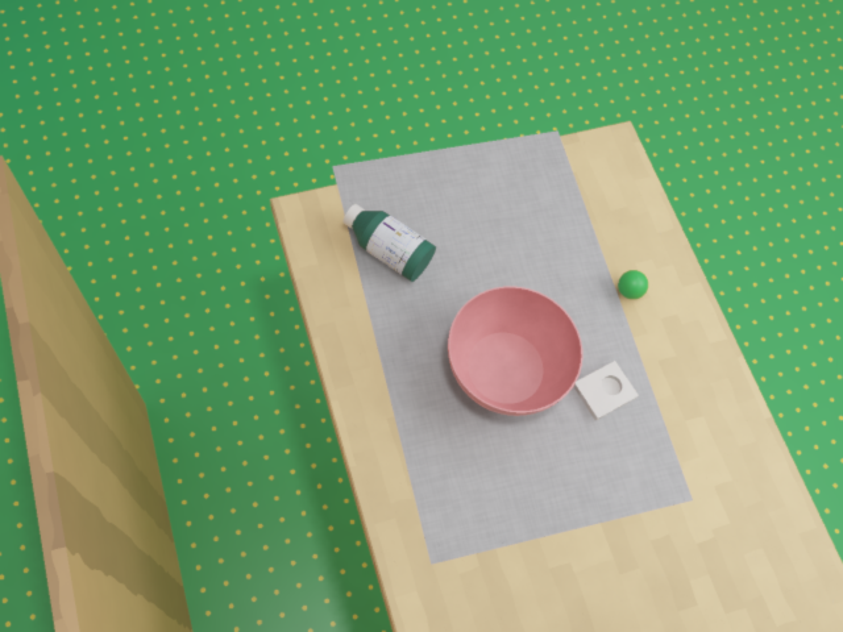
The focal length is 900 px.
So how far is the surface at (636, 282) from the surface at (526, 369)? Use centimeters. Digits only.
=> 19
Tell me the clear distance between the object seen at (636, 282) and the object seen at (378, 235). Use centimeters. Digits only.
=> 24
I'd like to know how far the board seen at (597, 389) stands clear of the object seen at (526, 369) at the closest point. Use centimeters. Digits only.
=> 3
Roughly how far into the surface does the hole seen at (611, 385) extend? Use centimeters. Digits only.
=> 1
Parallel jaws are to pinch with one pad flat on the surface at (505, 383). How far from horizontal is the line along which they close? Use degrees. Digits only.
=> 90
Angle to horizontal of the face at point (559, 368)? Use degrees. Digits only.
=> 57
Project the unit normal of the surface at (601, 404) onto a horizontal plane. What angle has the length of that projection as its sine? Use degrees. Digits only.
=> 1
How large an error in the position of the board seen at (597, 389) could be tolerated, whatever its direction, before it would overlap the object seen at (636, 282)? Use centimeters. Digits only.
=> 9
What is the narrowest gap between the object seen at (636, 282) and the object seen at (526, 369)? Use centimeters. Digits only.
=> 11
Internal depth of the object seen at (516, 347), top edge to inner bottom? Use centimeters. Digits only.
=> 7
